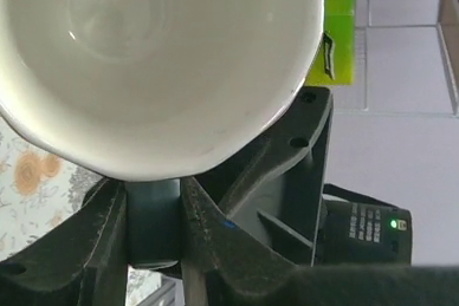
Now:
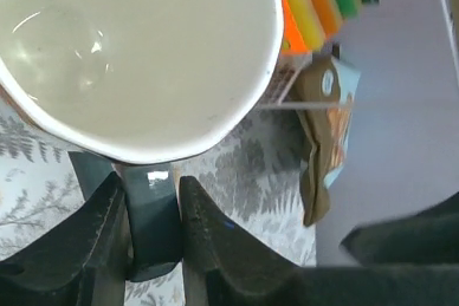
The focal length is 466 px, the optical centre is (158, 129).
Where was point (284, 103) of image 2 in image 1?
hidden
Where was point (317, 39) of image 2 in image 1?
hidden
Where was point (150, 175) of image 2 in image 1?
moved
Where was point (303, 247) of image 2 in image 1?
hidden
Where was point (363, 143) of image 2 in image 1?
hidden
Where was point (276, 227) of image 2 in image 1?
hidden
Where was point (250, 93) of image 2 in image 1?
moved
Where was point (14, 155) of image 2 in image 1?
out of view
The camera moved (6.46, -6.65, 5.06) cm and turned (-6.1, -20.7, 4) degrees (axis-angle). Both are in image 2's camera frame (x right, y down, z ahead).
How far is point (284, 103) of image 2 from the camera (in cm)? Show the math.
In image 1: hidden, so can't triangulate
Depth by eye ≈ 47.8 cm
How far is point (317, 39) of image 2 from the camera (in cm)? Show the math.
In image 1: hidden, so can't triangulate
Depth by eye ≈ 41.5 cm
